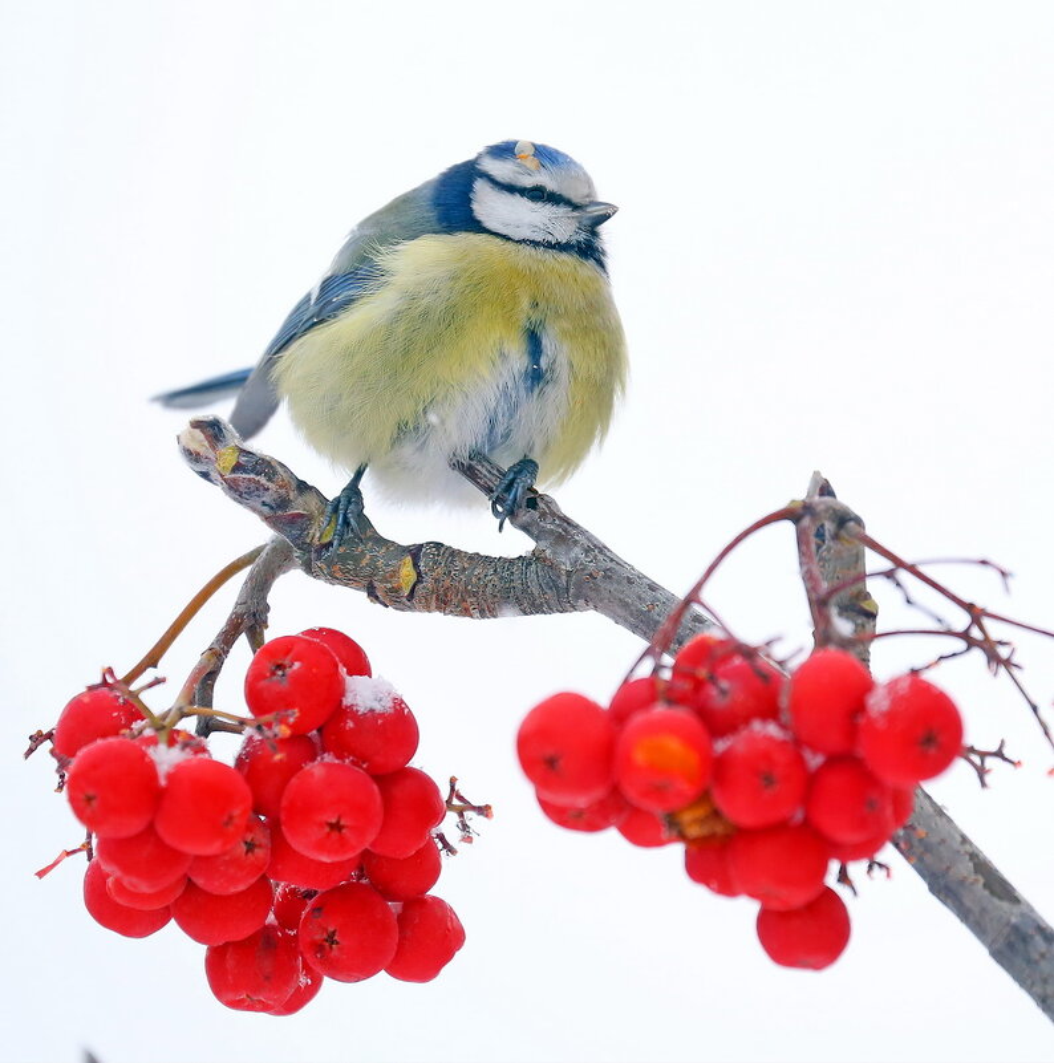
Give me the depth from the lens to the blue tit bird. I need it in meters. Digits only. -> 0.347
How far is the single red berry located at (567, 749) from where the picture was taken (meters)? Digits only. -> 0.191
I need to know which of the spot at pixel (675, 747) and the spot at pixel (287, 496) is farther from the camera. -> spot at pixel (287, 496)
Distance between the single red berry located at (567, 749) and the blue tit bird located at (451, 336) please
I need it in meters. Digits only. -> 0.169
